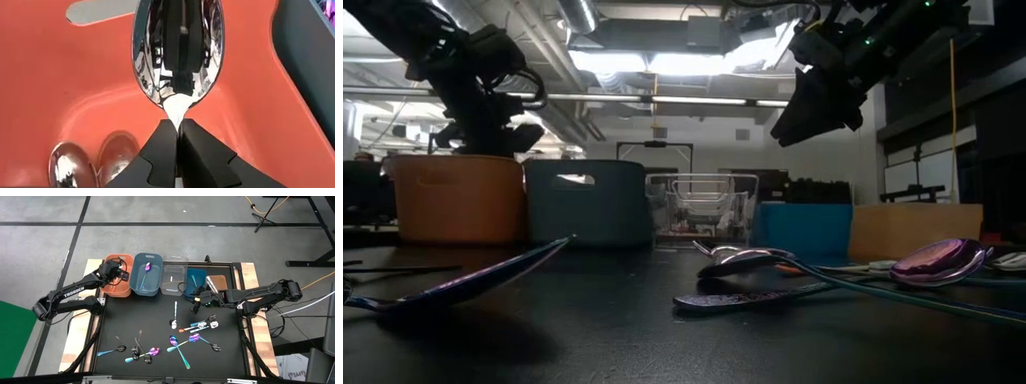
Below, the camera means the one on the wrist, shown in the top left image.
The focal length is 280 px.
The bowl seen at (234, 110) is how far from the camera, in inches? Tell me briefly.
Answer: Close to 9.2 inches.
How far is pixel (213, 95) from me, looking through this camera, in inches? Tell me briefly.
Answer: Around 9.6 inches.
How far away does pixel (119, 161) sit from the point where this was shot, in inches? Tell me briefly.
Answer: The depth is 8.5 inches.
